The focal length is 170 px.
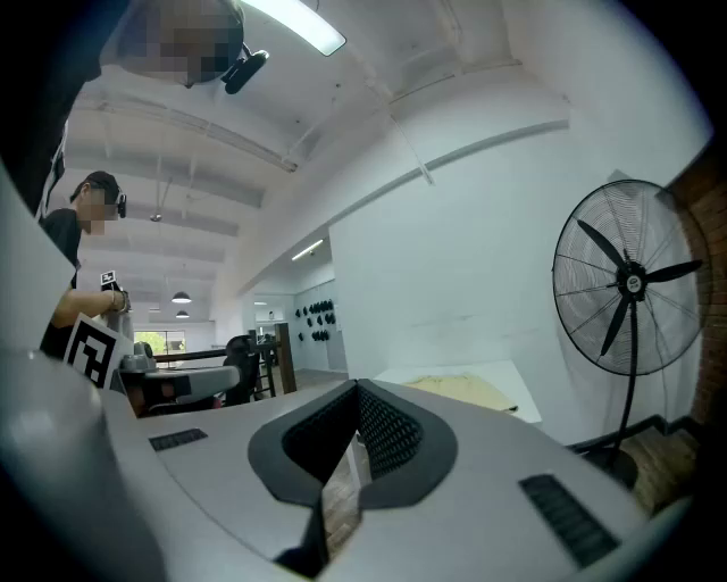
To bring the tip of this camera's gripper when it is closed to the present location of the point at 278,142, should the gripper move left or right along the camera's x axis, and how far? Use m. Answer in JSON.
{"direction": "left", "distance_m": 0.976}

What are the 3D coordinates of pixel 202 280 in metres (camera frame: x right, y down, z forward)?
(-5.063, -0.474, 4.378)

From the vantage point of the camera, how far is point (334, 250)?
1.59m

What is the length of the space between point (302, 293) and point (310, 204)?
3249 millimetres

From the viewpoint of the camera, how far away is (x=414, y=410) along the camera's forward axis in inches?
2.64

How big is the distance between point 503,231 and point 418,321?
764 mm

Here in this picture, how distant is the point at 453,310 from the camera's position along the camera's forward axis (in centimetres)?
95.8

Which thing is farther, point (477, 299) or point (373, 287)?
point (373, 287)

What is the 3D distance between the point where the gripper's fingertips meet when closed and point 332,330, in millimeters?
3990

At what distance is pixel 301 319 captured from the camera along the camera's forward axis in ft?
15.34

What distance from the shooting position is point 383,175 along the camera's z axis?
4.030ft

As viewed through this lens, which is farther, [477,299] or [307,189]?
[307,189]

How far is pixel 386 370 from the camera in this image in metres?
1.21

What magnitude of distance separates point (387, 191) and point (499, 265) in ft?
3.23

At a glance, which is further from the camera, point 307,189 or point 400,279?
point 307,189

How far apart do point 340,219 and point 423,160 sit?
2.904ft

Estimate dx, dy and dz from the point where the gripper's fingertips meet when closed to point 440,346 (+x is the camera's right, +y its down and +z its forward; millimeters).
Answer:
(510, 269, 888)

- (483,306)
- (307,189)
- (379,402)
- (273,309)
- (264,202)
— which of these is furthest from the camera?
(273,309)

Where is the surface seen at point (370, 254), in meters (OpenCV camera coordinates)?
(0.087, -0.324, 1.337)

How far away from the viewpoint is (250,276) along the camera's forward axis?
9.223 ft

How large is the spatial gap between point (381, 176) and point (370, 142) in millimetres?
489

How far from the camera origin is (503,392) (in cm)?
46.4

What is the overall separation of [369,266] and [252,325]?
12.929 feet

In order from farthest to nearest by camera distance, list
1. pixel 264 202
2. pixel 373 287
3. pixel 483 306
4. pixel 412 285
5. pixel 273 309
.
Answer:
pixel 273 309
pixel 264 202
pixel 373 287
pixel 412 285
pixel 483 306

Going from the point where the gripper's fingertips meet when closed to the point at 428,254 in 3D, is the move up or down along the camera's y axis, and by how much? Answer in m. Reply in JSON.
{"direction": "up", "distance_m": 0.321}

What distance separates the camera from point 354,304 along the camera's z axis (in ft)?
4.66

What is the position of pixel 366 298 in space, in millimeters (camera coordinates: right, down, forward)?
(51, 29, 1354)
